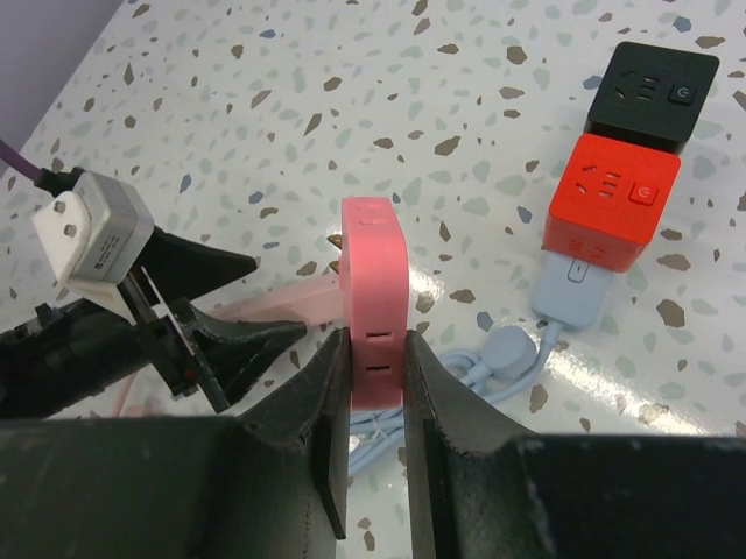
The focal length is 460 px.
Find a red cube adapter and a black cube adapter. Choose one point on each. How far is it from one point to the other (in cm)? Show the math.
Red cube adapter: pixel (614, 186), depth ≈ 26.7 cm
Black cube adapter: pixel (654, 87), depth ≈ 27.5 cm
Difference across the image ≈ 6.8 cm
Depth difference = 27.5 - 26.7 = 0.8 cm
Straight-line distance = √(difference across the image² + depth difference²) = √(6.8² + 0.8²) = 6.8 cm
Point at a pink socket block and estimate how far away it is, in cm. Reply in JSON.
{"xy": [374, 262], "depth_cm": 12.5}
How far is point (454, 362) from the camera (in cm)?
34.4
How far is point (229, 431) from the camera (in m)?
0.039
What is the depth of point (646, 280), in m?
0.331
